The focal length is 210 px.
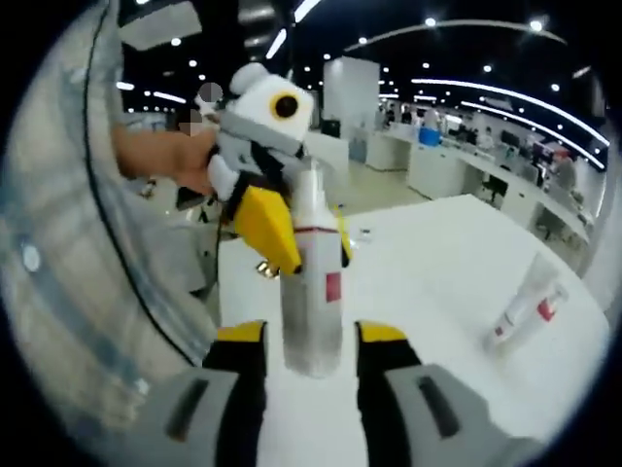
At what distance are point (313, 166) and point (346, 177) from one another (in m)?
2.082

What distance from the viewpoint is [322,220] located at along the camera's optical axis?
0.310 ft

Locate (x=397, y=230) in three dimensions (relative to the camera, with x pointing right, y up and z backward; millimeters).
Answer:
(243, 6, -543)

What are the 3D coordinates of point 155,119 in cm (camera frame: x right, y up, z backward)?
(-373.0, 269.6, -319.8)

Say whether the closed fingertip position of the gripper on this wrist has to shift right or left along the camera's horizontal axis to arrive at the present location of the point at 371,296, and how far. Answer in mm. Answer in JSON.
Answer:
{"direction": "right", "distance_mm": 101}

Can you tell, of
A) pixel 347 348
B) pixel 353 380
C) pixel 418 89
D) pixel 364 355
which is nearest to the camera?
pixel 364 355

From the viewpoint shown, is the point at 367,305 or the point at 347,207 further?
the point at 347,207

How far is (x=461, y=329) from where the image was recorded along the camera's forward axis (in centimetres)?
26.1

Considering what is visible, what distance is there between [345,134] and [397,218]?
414.3cm

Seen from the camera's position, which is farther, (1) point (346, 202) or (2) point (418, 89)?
(2) point (418, 89)

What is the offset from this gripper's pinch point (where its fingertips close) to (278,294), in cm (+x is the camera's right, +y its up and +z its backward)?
(-7.3, -6.1, -23.8)

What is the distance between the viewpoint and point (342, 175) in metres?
2.064

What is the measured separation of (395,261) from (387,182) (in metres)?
2.889

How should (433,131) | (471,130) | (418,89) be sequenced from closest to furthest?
(433,131) < (471,130) < (418,89)

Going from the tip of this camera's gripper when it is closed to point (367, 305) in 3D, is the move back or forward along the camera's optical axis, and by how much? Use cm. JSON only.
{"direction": "forward", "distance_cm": 20.9}

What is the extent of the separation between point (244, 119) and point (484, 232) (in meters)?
0.773

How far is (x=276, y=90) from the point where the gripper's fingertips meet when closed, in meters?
0.171

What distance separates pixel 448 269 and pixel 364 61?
495.0 cm

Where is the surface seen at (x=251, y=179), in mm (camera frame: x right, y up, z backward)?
(-33, 29, -106)

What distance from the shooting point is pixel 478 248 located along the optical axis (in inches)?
17.74

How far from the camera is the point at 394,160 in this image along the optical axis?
11.134ft

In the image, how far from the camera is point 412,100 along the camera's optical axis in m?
4.193

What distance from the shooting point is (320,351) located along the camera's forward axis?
8.5cm

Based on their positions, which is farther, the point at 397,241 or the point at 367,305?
the point at 397,241

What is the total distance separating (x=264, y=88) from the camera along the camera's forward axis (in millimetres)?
126

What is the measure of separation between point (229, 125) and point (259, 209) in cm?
9.5

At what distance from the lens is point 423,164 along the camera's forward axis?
2423 mm
